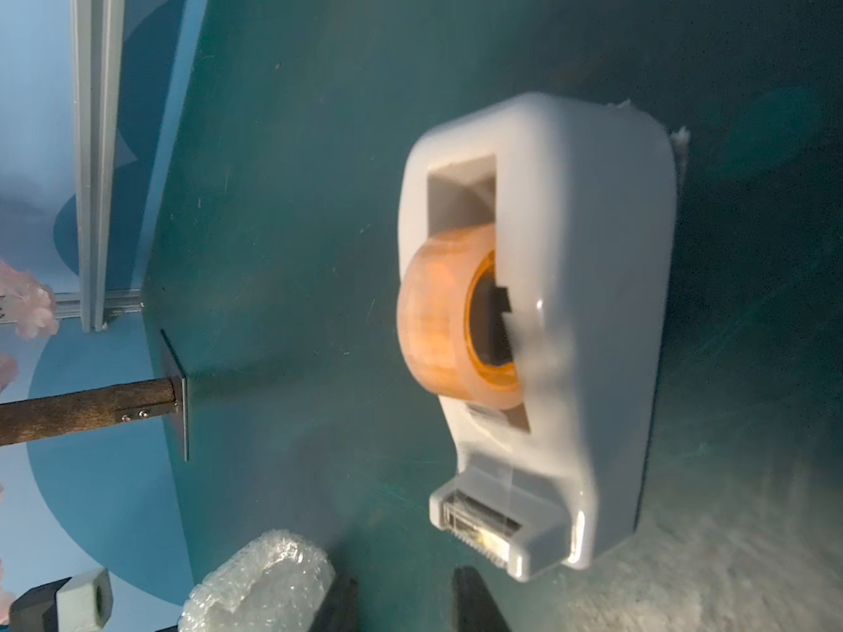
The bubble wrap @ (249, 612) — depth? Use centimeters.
25.3 cm.

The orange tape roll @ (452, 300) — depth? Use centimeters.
9.8 cm.

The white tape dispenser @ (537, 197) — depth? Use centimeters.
8.7 cm.

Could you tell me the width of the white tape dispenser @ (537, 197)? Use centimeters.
About 7.0 cm, judging by the image.

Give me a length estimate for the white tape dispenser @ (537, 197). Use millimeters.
Somewhere around 105 mm.

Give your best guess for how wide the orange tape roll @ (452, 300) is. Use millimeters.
My estimate is 26 mm.

